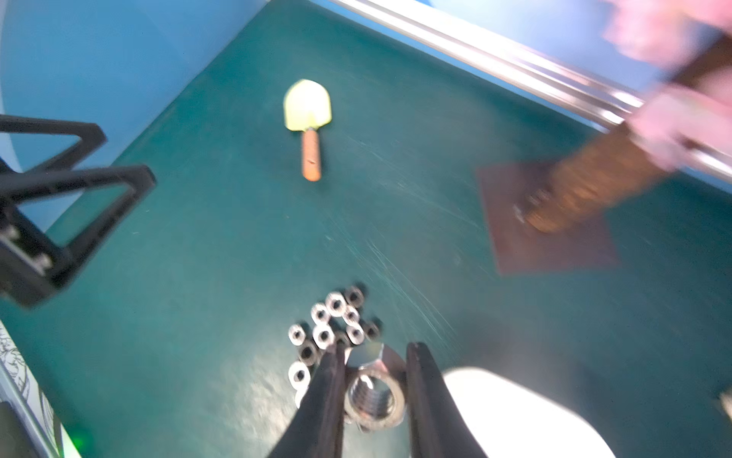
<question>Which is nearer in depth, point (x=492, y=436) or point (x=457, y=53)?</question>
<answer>Point (x=492, y=436)</answer>
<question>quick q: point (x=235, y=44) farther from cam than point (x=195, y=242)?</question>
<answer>Yes</answer>
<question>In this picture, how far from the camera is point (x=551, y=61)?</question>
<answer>34.1 centimeters</answer>
